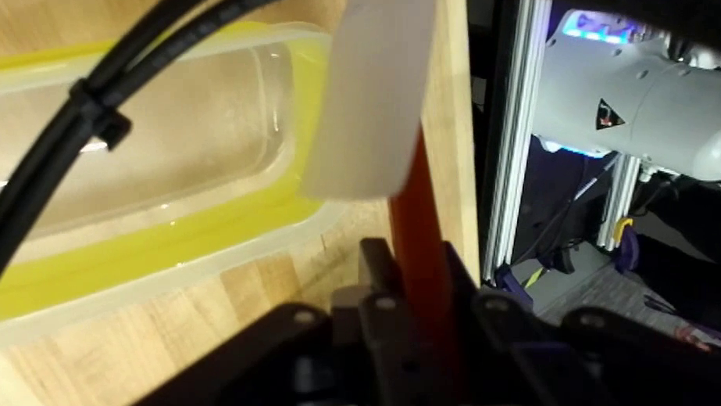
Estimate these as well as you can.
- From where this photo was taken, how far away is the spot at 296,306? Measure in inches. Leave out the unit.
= 4.8
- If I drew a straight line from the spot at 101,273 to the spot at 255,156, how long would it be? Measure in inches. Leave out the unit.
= 4.5
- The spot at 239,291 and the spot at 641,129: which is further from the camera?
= spot at 641,129
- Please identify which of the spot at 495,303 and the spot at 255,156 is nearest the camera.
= spot at 495,303
